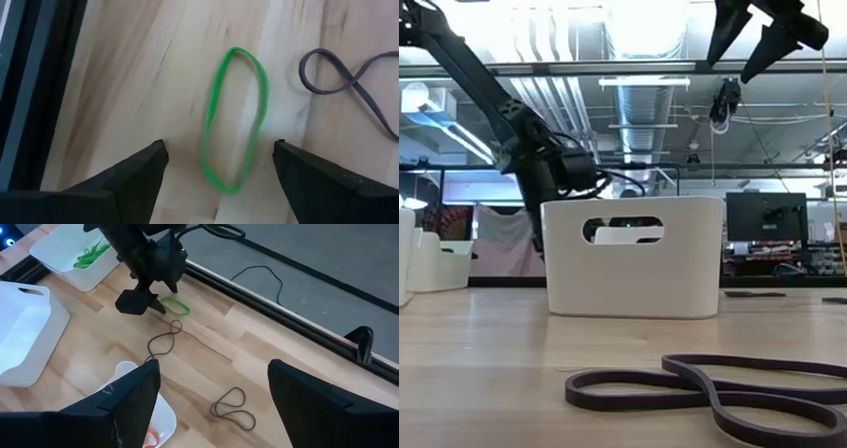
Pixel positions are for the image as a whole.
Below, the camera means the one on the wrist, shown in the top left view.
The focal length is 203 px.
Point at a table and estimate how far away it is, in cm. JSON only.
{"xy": [144, 74], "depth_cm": 10.5}
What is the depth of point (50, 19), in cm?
9.3
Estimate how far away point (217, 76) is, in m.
0.10
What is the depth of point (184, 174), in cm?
10.5
